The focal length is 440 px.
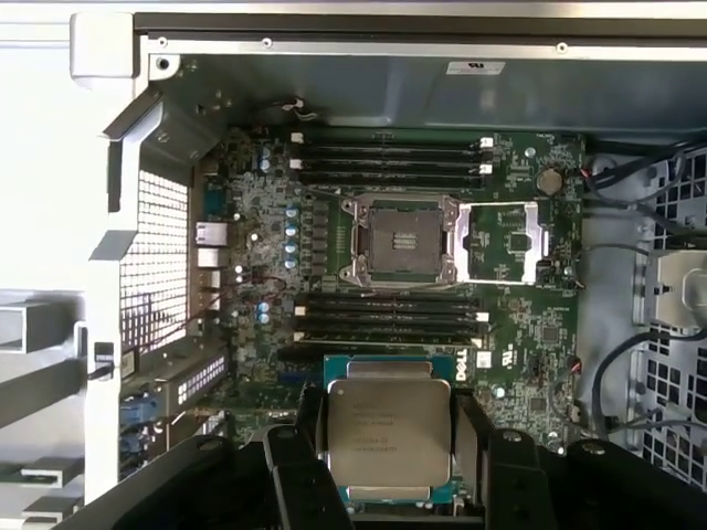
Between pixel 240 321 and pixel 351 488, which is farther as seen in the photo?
pixel 240 321

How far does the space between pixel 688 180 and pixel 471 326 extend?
0.638 feet

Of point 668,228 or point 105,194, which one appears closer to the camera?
point 105,194

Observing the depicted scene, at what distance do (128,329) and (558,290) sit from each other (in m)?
0.31

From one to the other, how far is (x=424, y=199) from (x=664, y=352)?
22.6 centimetres

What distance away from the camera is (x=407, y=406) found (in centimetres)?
15.3

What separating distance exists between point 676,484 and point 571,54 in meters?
0.19

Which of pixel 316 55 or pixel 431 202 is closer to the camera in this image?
pixel 316 55

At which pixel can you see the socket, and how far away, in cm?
[398,239], 35.4 cm

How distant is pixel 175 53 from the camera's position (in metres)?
0.21

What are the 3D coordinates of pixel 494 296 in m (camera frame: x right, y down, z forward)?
(0.114, 0.021, 0.358)

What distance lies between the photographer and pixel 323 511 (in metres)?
0.08

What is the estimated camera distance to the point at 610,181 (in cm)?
36.3

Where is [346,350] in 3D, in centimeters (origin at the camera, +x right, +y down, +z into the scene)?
(-0.7, 6.5, 35.5)

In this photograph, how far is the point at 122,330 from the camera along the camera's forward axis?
0.711ft

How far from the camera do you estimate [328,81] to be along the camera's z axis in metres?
0.27

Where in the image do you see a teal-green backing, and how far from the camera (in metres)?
[441,493], 0.159 metres

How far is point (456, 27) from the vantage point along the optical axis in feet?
0.66

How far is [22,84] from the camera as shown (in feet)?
1.25
